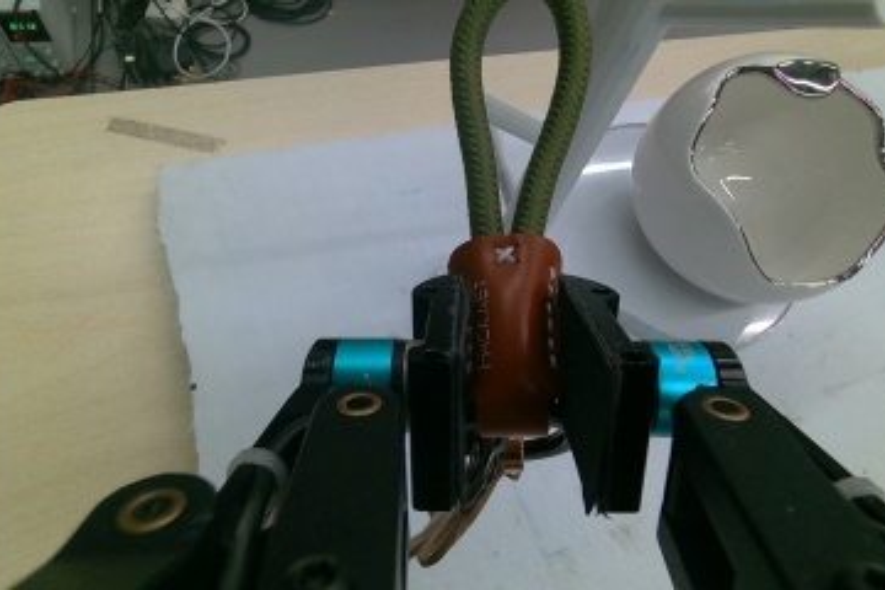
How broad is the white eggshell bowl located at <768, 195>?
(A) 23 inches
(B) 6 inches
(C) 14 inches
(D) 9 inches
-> B
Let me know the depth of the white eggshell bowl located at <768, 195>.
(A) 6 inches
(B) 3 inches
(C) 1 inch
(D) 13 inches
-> D
